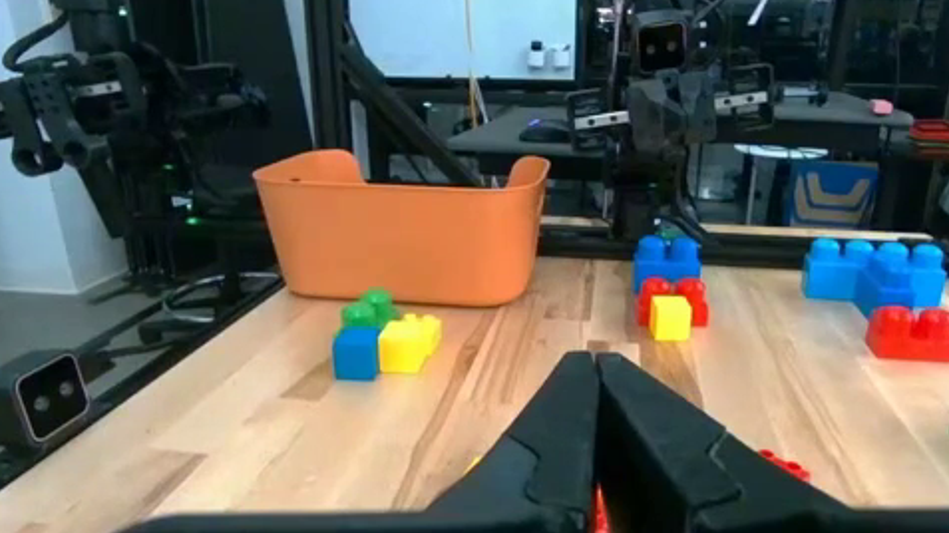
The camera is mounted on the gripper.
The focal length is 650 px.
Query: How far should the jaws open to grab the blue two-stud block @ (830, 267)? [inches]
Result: 2 in, roughly.
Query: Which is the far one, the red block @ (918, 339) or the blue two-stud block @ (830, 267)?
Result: The blue two-stud block.
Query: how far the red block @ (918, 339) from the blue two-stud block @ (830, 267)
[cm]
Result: Around 14 cm, point to point.
